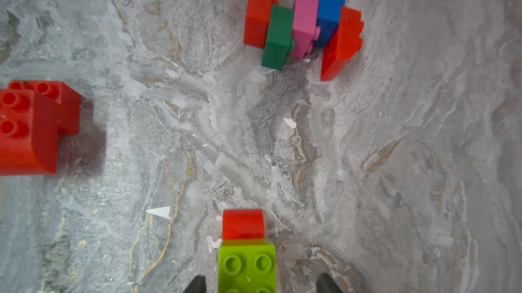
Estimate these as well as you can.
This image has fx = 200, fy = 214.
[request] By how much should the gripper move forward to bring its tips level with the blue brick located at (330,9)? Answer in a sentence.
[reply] The axial distance from the jaws to the blue brick located at (330,9) is 0.143 m.
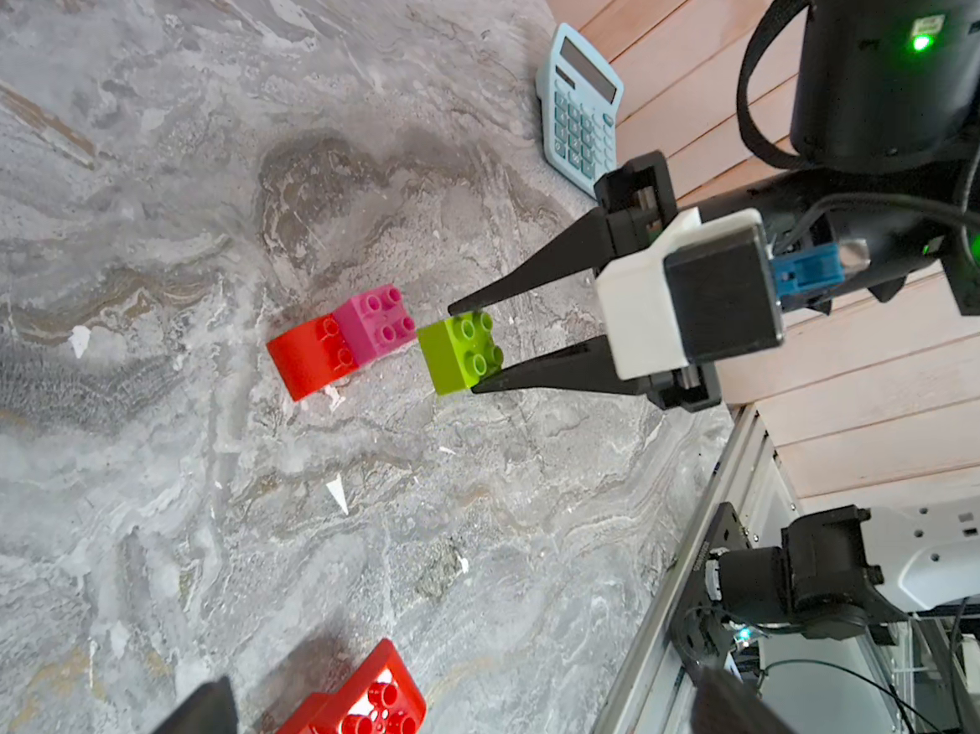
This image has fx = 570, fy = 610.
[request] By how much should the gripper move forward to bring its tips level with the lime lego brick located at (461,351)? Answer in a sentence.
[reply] The axial distance from the jaws to the lime lego brick located at (461,351) is 0.167 m.
